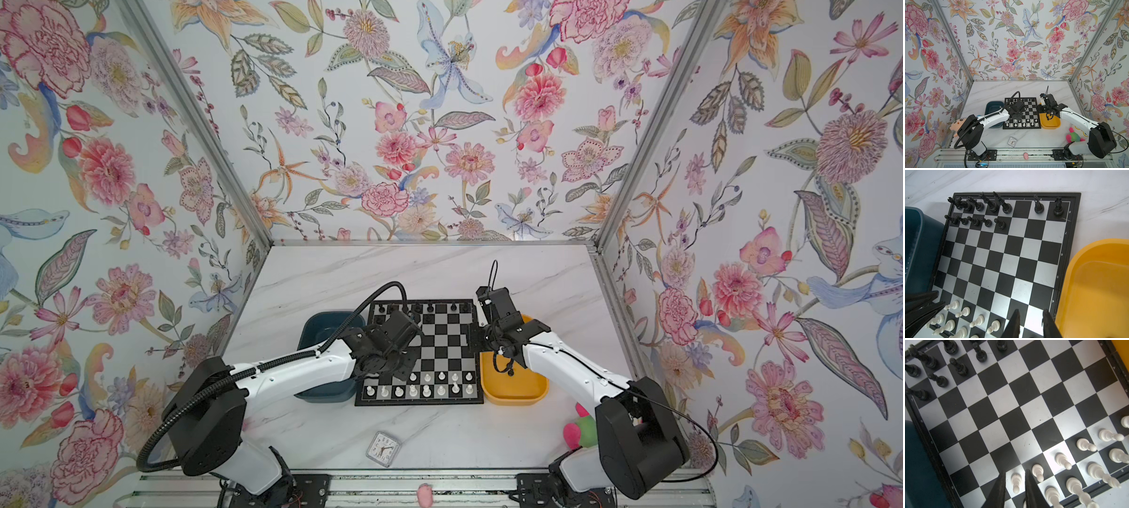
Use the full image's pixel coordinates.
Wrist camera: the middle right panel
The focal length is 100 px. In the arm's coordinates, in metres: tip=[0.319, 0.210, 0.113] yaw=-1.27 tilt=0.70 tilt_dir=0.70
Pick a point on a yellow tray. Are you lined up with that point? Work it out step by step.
Yellow tray: at (1109, 280)
Where the gripper would land if it went straight down: (1044, 297)
Gap right in the picture: about 0.101 m
Gap up in the picture: about 0.025 m
Picture right, in the arm's axes = (cos(yaw), sin(yaw)) = (cos(-1.27), sin(-1.27)) = (0.296, -0.955)
Picture up, in the arm's axes = (-sin(yaw), cos(yaw)) = (0.955, 0.296)
Move = gap right * picture right + gap up * picture up = 0.101 * (0.296, -0.955) + 0.025 * (0.955, 0.296) = (0.054, -0.089) m
New position = tip + move = (0.319, 0.210) + (0.054, -0.089) = (0.373, 0.121) m
Length of the move = sqrt(0.054^2 + (-0.089)^2) = 0.104 m
Lined up (within 0.02 m)? 0.104 >= 0.02, so no
